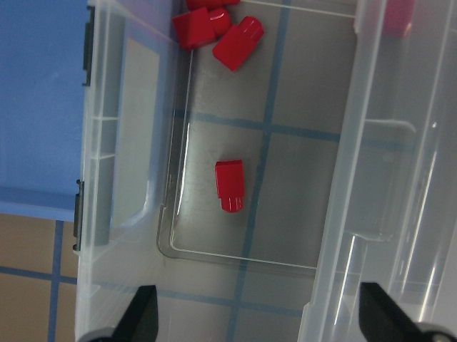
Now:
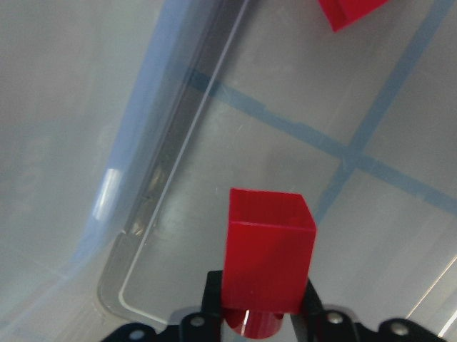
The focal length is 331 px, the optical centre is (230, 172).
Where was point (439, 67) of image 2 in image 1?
[290, 72]
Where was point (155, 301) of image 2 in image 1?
[191, 240]
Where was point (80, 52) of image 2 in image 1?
[138, 112]
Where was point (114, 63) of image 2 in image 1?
[146, 113]
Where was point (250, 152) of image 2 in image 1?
[216, 141]
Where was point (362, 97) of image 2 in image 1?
[260, 97]
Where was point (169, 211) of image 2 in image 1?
[184, 185]
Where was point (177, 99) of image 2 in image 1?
[171, 125]
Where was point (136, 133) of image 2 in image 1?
[157, 144]
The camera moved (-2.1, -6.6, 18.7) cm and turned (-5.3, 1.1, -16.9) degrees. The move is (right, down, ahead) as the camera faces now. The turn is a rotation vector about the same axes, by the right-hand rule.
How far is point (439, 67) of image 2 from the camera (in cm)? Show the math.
Same point in image 1: (290, 72)
Lens distortion: small
Corrected for the turn = (290, 72) rotated by (5.3, -1.1, 16.9) degrees = (317, 60)
Parallax in x = 317 − 439 = -122 px
Pixels from centre = 317 − 230 = 87 px
Depth = (focal length × move right − pixels from centre × move ahead) ÷ parallax = (331 × (-2.1) − 87 × 18.7) ÷ (-122) = (-695.1 − 1626.9) ÷ (-122) = -2322 ÷ (-122) = 19.0 cm
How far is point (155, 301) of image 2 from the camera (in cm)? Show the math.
Same point in image 1: (191, 240)
Lens distortion: small
Corrected for the turn = (191, 240) rotated by (5.3, -1.1, 16.9) degrees = (172, 194)
Parallax in y = 194 − 301 = -107 px
Pixels from centre = 194 − 172 = 22 px
Depth = (focal length × move down − pixels from centre × move ahead) ÷ parallax = (331 × (-6.6) − 22 × 18.7) ÷ (-107) = (-2184.6 − 411.4) ÷ (-107) = -2596 ÷ (-107) = 24.3 cm
